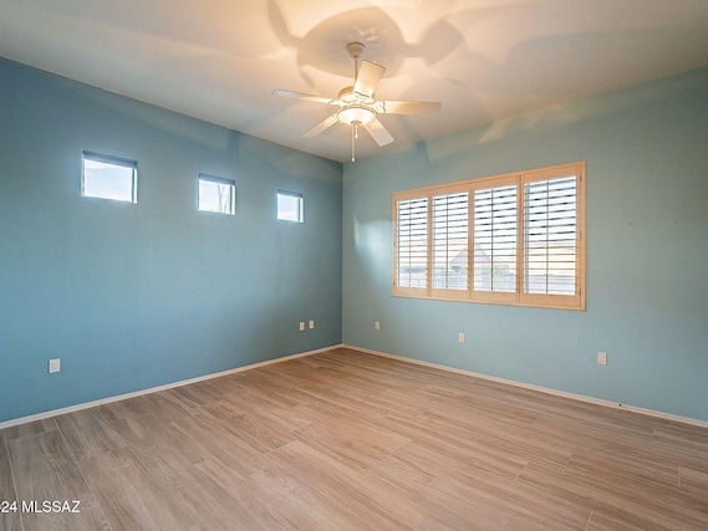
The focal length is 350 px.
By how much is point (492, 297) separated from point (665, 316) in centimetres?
155

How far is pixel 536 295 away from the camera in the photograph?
12.1ft

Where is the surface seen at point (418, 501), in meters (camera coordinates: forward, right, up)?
(1.98, 0.37, -1.34)

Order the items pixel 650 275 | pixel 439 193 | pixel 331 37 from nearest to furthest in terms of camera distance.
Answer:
pixel 331 37, pixel 650 275, pixel 439 193

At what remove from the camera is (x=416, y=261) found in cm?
479

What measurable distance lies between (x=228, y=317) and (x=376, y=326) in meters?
2.09

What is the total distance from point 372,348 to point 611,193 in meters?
3.59

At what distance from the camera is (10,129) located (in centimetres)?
303

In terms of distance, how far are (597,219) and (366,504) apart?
126 inches

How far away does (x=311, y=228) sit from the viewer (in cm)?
535

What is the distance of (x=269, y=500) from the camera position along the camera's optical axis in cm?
202

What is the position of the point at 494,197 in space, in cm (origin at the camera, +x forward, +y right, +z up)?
(402, 165, 80)

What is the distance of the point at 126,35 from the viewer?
2646 millimetres

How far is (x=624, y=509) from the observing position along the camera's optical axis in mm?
1863

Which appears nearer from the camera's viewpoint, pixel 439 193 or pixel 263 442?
pixel 263 442

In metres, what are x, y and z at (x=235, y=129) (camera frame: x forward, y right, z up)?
(4.45, -1.47, 1.69)

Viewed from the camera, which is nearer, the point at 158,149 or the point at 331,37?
the point at 331,37

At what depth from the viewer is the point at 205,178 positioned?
4253mm

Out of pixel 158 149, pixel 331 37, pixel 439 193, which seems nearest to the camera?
pixel 331 37

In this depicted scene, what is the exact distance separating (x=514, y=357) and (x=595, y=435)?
1.22m

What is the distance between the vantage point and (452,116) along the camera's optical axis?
152 inches

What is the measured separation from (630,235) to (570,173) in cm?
82

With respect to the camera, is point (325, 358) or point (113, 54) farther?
point (325, 358)
